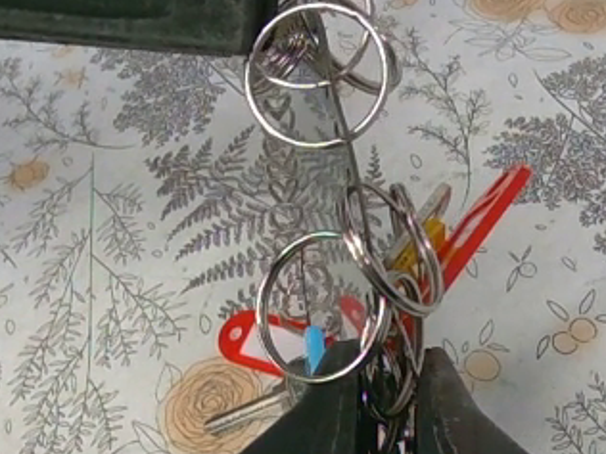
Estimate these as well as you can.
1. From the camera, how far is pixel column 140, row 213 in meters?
0.344
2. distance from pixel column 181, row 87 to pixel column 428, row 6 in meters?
0.129
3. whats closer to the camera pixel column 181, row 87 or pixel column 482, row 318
pixel column 482, row 318
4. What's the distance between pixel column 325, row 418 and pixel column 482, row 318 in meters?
0.169
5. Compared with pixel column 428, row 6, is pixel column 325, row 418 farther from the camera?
no
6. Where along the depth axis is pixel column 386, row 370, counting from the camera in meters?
0.131
